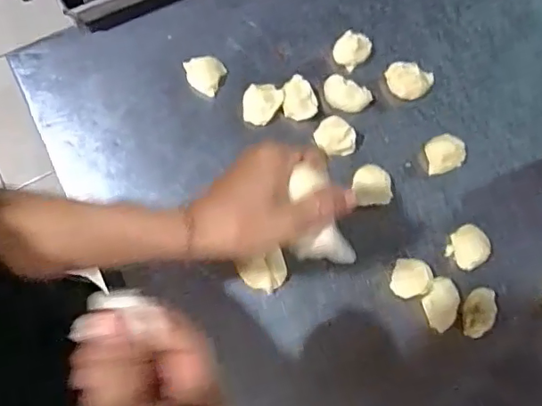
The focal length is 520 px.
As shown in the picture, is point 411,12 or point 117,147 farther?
point 411,12

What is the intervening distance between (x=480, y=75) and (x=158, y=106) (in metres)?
0.388

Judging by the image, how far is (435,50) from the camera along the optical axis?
0.639 metres

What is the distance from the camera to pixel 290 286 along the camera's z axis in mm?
560

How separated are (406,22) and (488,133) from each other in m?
0.167

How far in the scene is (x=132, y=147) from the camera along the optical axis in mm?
587

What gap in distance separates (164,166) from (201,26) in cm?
17.6

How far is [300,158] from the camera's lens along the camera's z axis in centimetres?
38.7

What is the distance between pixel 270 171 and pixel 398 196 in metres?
0.270

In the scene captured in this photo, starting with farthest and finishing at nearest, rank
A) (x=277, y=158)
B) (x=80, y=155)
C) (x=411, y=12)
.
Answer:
(x=411, y=12) > (x=80, y=155) > (x=277, y=158)

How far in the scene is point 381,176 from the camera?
0.582 meters

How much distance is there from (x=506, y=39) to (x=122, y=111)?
472 millimetres

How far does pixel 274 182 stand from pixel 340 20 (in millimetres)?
350

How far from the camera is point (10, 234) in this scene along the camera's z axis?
337 millimetres

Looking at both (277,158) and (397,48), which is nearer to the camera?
(277,158)

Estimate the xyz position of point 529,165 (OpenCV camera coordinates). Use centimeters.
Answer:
(29.9, -4.4, 61.5)

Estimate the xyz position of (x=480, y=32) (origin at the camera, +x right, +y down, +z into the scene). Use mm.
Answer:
(258, -210, 651)

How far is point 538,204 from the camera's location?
60.8cm

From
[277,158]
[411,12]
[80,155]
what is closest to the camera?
[277,158]

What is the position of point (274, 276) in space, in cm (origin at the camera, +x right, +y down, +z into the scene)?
(0.3, 7.6, 53.6)

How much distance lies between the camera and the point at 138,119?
23.28 inches

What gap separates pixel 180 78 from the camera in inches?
23.58
